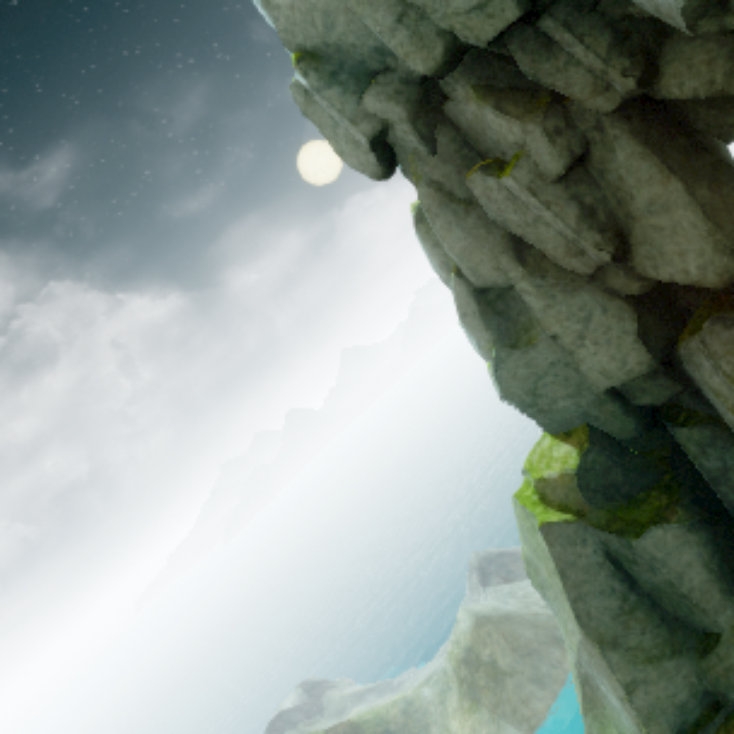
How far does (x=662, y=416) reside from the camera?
62.1 ft

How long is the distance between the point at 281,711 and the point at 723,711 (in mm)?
59098

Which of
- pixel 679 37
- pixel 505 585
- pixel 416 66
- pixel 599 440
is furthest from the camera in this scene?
pixel 505 585

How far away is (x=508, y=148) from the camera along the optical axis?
15.5 metres

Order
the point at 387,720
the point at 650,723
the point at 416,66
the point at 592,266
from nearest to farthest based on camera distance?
the point at 416,66 < the point at 592,266 < the point at 650,723 < the point at 387,720

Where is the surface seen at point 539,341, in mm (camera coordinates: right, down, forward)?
(4089, -695, 18016)

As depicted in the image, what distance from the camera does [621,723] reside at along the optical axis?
18.7m

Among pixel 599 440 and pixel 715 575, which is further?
pixel 599 440

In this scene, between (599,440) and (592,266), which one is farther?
(599,440)

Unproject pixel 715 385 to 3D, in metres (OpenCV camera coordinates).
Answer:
(7.38, 0.28, 16.29)

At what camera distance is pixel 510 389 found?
19285mm

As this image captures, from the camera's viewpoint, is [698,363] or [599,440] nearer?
[698,363]

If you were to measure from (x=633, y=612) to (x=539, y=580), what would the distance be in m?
2.49

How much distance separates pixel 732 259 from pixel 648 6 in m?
5.80

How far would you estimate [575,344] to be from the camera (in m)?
17.5

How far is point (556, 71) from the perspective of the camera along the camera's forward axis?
44.9ft

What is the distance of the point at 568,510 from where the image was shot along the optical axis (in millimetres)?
18654

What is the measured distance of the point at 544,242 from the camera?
1643cm

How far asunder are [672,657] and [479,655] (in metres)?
35.7

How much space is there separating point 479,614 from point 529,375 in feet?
124

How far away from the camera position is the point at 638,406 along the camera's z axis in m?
18.7

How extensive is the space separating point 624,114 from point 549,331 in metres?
5.32

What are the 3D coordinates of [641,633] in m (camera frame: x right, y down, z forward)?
(6.11, 5.75, 17.77)
